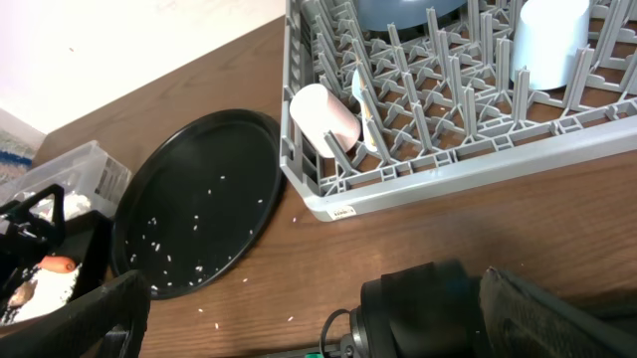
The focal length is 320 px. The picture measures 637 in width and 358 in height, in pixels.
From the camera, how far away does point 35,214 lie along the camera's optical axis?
392 mm

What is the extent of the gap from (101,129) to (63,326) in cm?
100.7

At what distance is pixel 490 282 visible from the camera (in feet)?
0.277

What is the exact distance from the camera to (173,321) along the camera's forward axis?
1.491 ft

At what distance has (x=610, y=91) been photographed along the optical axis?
34.8 cm

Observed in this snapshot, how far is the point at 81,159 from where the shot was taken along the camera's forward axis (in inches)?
26.00

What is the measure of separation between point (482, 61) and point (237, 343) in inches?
19.18

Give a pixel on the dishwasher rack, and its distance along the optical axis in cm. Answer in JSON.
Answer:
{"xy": [448, 177], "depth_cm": 35.8}

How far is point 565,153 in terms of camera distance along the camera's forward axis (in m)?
0.325

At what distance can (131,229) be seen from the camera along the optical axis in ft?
1.952

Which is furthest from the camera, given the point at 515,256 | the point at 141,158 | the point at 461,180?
the point at 141,158

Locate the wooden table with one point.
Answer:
(448, 250)

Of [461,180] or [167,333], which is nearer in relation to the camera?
[461,180]

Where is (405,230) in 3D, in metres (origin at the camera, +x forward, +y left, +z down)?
(0.380, -0.106, 0.062)

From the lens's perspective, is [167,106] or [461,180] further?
[167,106]

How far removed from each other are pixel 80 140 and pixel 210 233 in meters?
0.681

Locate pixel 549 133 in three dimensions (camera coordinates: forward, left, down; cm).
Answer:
(35.3, -25.9, -4.8)

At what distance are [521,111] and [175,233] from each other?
0.527 m

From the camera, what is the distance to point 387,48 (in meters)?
0.535
